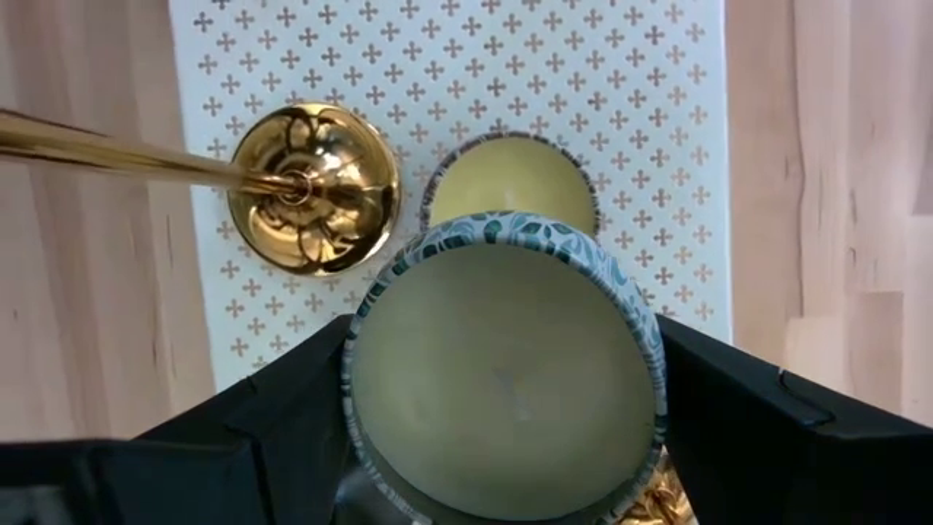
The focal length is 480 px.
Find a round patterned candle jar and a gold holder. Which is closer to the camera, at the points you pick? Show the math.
Round patterned candle jar: pixel (506, 406), depth: about 9.0 cm
Gold holder: pixel (309, 180), depth: about 17.0 cm
Compare the depths: 9.0 < 17.0
Answer: round patterned candle jar
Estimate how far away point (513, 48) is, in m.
0.185
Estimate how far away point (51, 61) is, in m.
0.311
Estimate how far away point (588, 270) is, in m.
0.076
